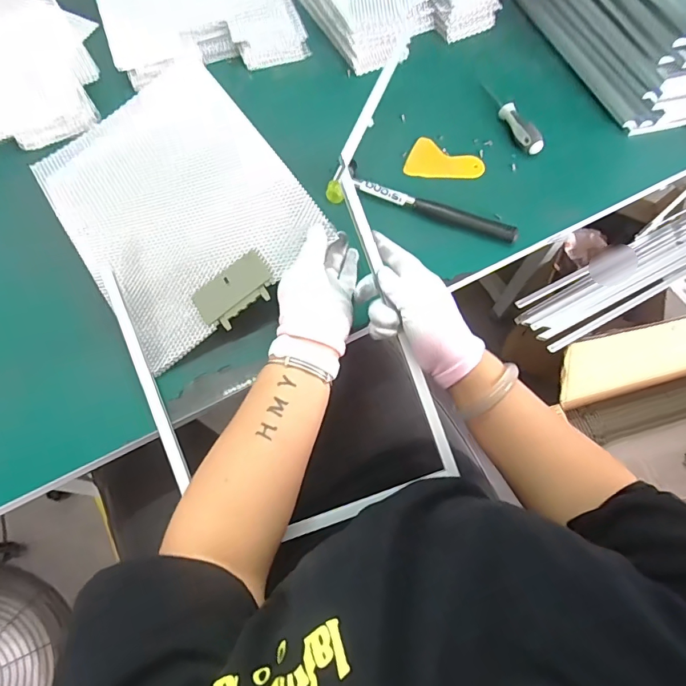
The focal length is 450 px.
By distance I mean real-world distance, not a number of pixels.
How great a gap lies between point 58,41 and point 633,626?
2.790 feet

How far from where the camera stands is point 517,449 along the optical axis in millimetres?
440

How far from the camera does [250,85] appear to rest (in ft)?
2.187

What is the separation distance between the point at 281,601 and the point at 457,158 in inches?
22.46

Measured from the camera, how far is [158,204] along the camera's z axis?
1.744 ft

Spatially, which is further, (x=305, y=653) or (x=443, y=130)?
(x=443, y=130)

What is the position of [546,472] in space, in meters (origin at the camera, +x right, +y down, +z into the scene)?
(0.193, 0.123, 0.431)

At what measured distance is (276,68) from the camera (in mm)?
685

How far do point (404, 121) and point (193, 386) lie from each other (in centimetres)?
47.2

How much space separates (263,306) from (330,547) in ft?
0.848

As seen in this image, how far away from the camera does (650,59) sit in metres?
0.577

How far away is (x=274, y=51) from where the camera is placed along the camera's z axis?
672 millimetres

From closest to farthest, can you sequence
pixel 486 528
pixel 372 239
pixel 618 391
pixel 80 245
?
pixel 486 528
pixel 372 239
pixel 80 245
pixel 618 391

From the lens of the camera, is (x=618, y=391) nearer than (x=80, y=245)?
No

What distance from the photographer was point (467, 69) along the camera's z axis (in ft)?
2.270

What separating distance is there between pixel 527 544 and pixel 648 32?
2.088ft

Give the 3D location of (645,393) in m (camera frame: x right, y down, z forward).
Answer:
(0.673, 0.113, 1.013)

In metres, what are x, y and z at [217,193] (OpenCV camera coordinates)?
(-0.144, -0.171, 0.520)

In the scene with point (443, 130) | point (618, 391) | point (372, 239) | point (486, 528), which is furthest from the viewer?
point (618, 391)

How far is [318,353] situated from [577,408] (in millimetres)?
821

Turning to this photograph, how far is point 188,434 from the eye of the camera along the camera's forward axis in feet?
1.558

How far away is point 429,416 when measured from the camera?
451 mm
